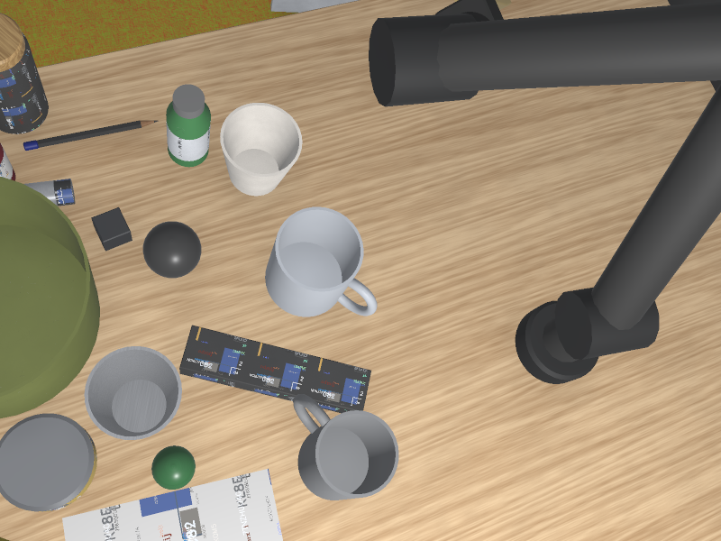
The segment joining the pencil at x=86, y=134 and the bottle at x=188, y=126 has a length of 13.2 centimeters.
The cup at x=260, y=146 lies at roughly 85.1 centimeters from the camera.
The z-distance from the camera to the bottle at x=188, y=126 is 75.8 centimeters.
Checking point x=106, y=513 against the pencil at x=86, y=134, the farther from the camera turns out to be the pencil at x=86, y=134.
Seen from the camera, point x=62, y=190 lies at a depth of 77.4 centimeters.
Checking point x=625, y=47 against point x=227, y=489, the farther from the camera turns out to be point x=227, y=489.
The 3D distance between the cup at x=260, y=146 and point x=625, y=47 comes to 43.9 centimeters.
The depth of point x=269, y=294 is 81.1 centimeters.
